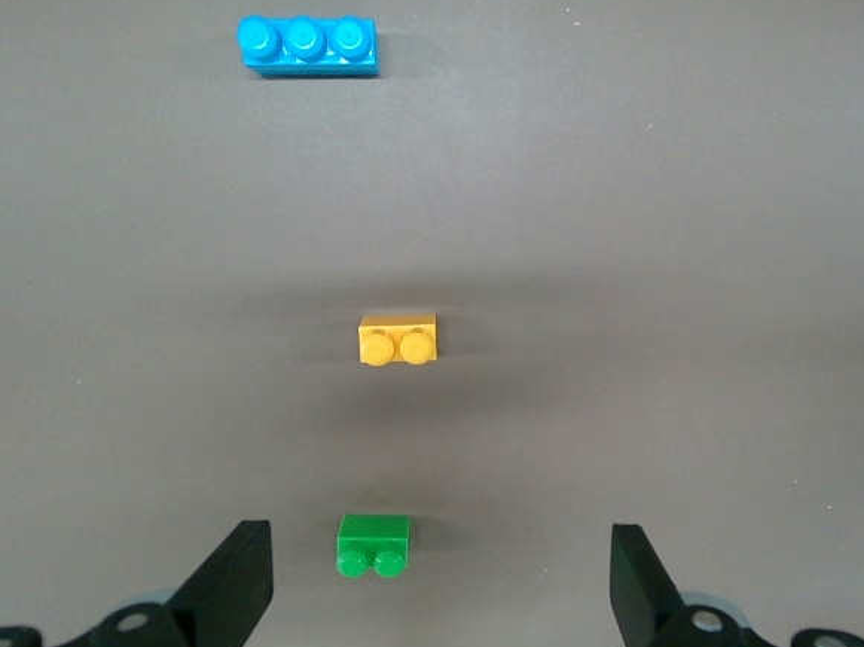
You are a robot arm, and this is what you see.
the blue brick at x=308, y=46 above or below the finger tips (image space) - Above
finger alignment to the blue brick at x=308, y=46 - 0.11 metres left; 0.23 metres up
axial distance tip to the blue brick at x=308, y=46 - 0.26 metres
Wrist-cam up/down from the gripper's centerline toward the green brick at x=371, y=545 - Down
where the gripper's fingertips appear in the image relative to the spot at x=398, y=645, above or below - Above
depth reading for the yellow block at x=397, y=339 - 0.47 metres
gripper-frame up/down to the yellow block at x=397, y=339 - 0.02 metres up
